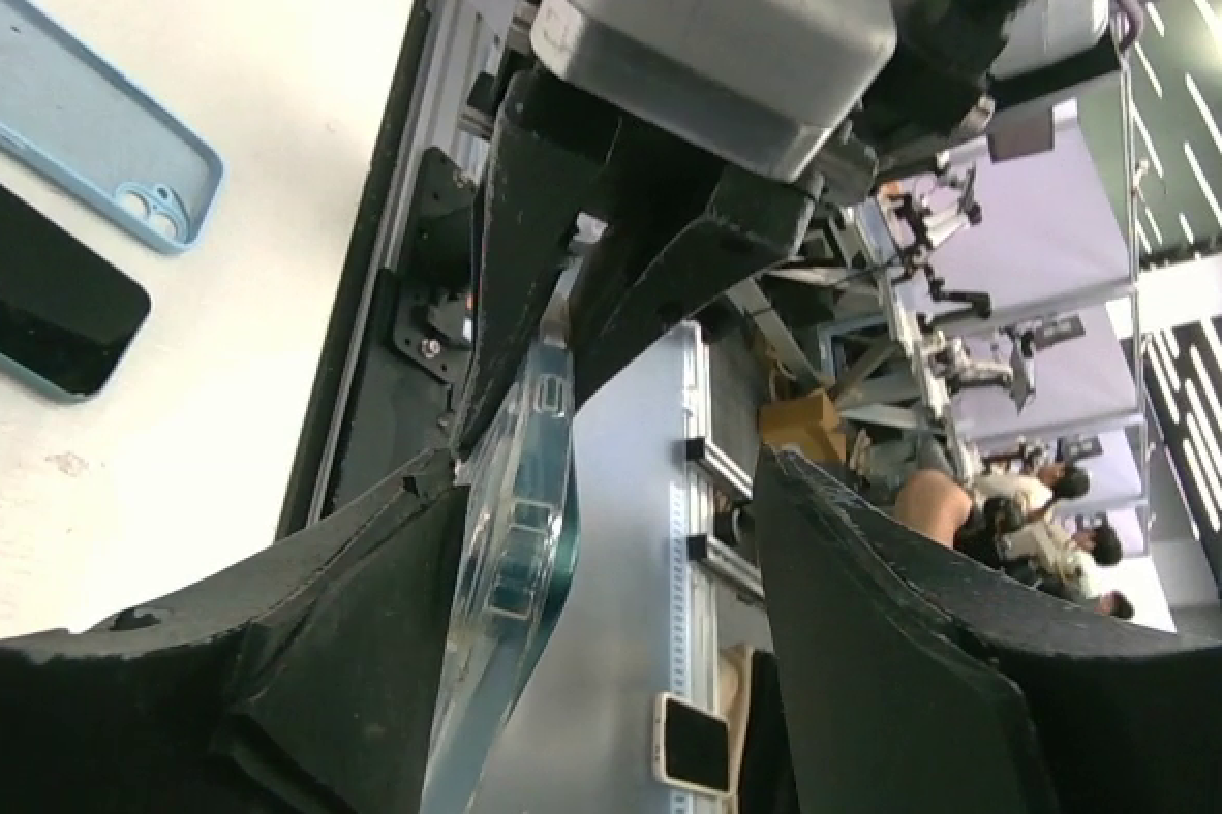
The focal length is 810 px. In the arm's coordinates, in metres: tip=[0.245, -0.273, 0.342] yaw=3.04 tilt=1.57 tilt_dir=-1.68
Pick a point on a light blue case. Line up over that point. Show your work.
Light blue case: pixel (38, 91)
Spot straight below the gripper: left of the picture
Error right in the picture: about -0.064 m, after correcting for the viewing angle (in raw pixels, the point is right of the landing spot)
Error up in the picture: about 0.268 m
Picture right, in the arm's axes = (cos(yaw), sin(yaw)) = (cos(3.04), sin(3.04)) = (-0.995, 0.101)
Picture up, in the arm's axes = (-sin(yaw), cos(yaw)) = (-0.101, -0.995)
Move = error right * picture right + error up * picture up = -0.064 * (-0.995, 0.101) + 0.268 * (-0.101, -0.995) = (0.037, -0.273) m
Goal = tip + move = (0.245, -0.273) + (0.037, -0.273) = (0.282, -0.546) m
Length of the move = sqrt(0.037^2 + (-0.273)^2) = 0.275 m
Lined up already (within 0.02 m)? 0.275 >= 0.02, so no
